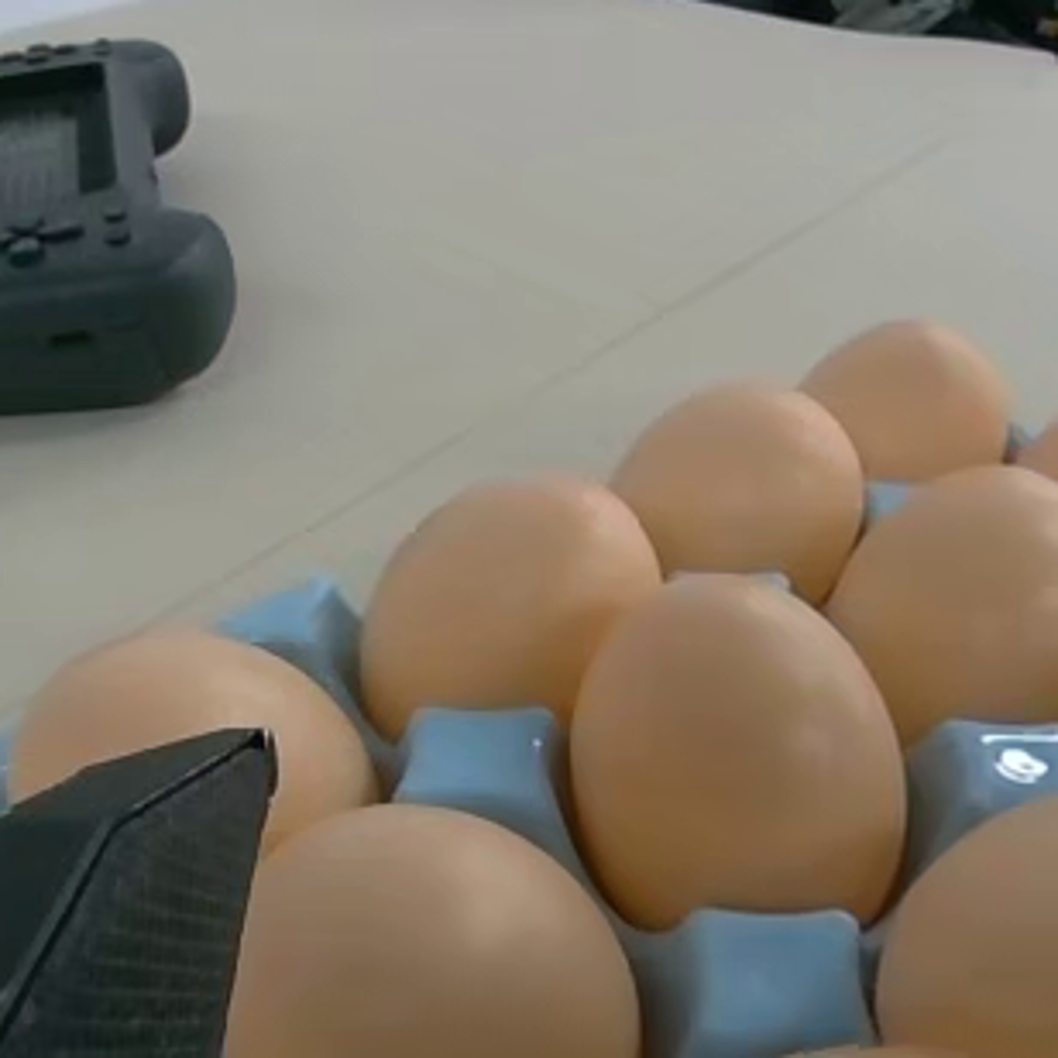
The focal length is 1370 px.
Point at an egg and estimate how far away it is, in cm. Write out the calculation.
Position in the image: (733, 747)
Edges: (570, 754), (896, 743)
Size in pixels = √((896 − 570)² + (754 − 743)²) = 326 px
Actual size ≈ 3.8 cm
Distance from the camera = focal length × actual size ÷ size in pixels = 1370 × 3.8 ÷ 326 = 16.0 cm
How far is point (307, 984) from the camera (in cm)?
12.2
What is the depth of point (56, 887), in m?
0.069
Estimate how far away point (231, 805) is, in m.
0.095
